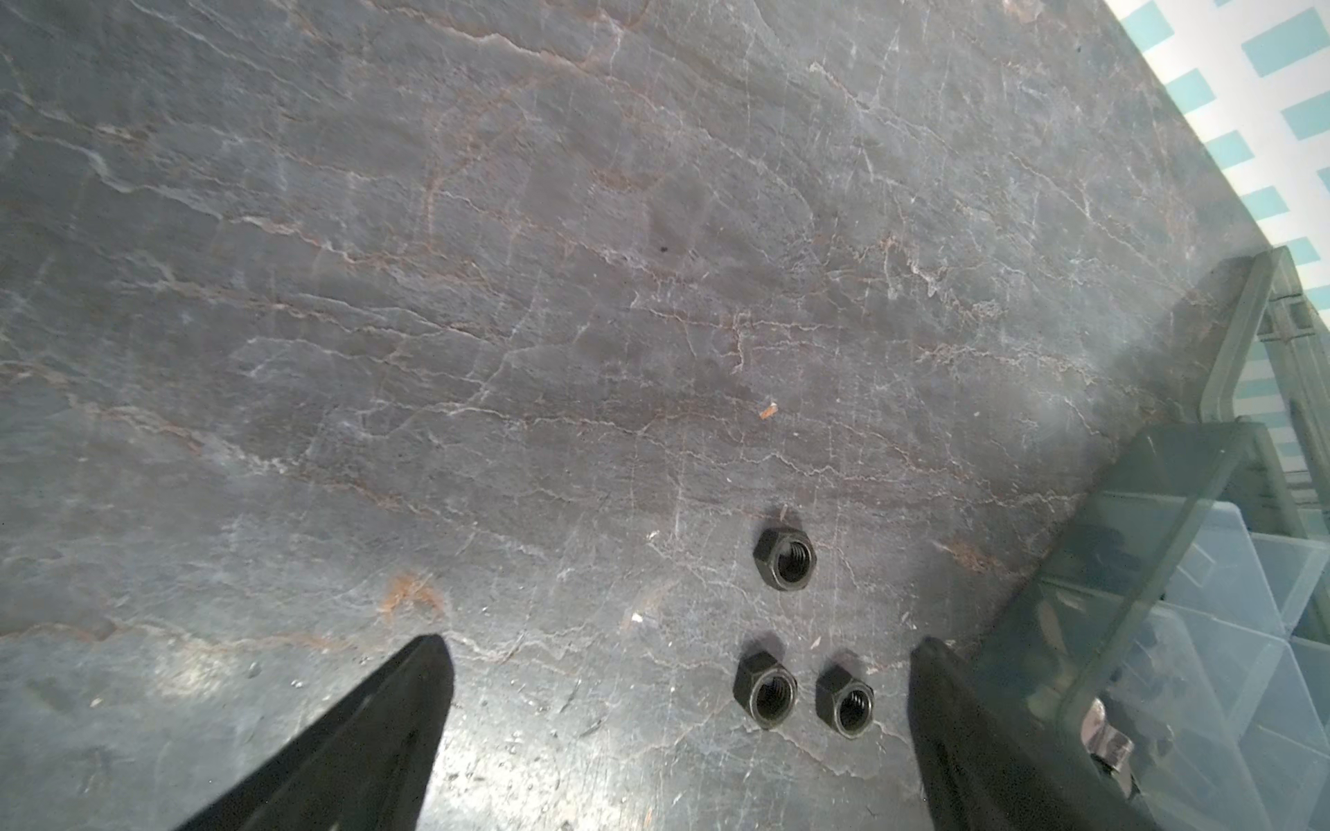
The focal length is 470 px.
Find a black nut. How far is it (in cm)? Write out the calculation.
Location: (787, 558)
Edge pixels: (755, 559), (816, 559)
Size in the image = 816 - 755 = 61 px
Actual size ≈ 2.5 cm
Distance = focal length * actual size / size in the image = 470 * 2.5 / 61 = 19.3 cm
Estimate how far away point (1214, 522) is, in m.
0.216
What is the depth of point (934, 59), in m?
0.234
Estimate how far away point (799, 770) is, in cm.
18.8
